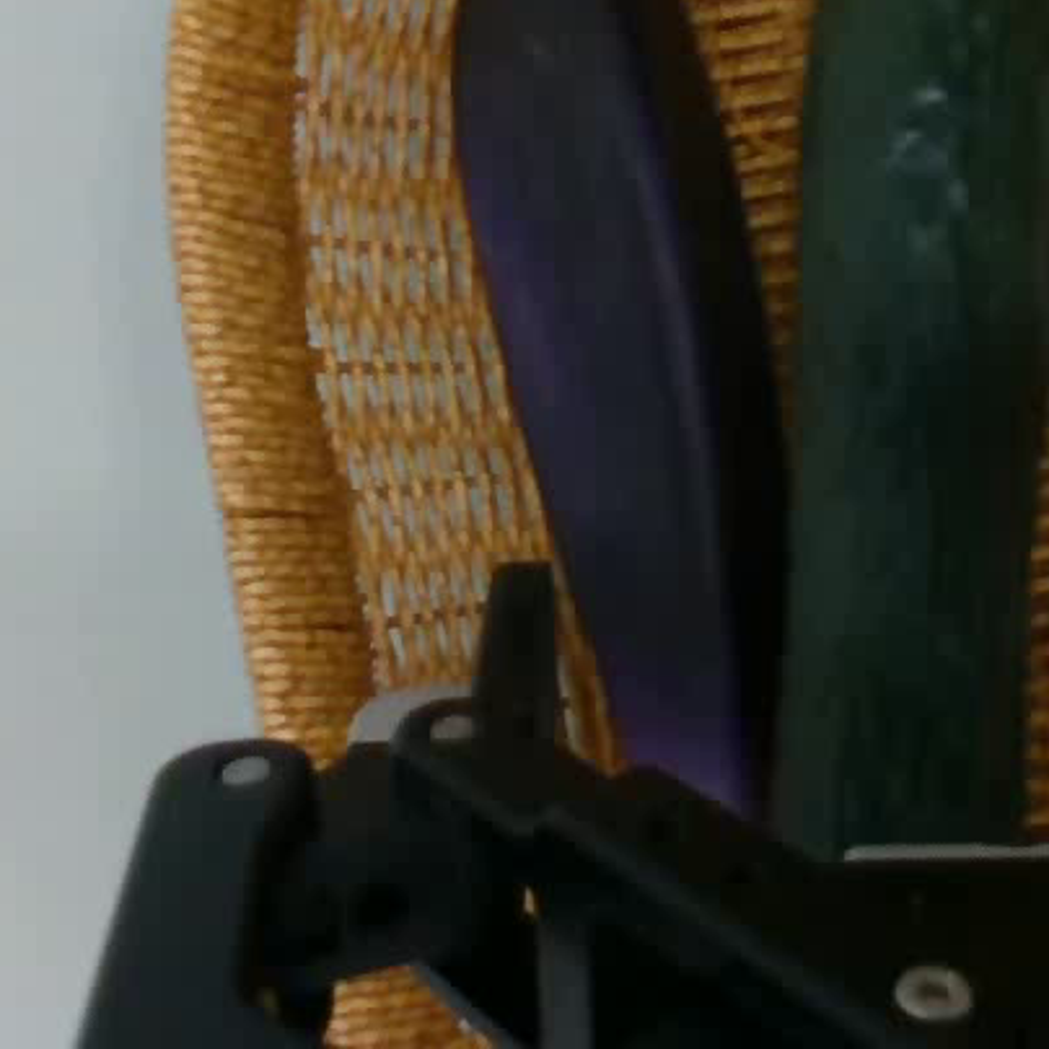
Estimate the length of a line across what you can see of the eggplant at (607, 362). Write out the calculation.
Actual size ≈ 4.7 cm
Edges: (507, 385), (765, 328)
Size in pixels = √((765 - 507)² + (385 - 328)²) = 264 px
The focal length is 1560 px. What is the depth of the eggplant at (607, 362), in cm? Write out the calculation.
Distance = focal length · actual size / size in pixels = 1560 · 4.7 / 264 = 27.8 cm
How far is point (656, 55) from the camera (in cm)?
26.6
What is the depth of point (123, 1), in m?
0.38
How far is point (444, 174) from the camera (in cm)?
30.0
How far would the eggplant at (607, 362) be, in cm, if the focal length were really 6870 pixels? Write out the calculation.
Distance = focal length · actual size / size in pixels = 6870 · 4.7 / 264 = 122.3 cm
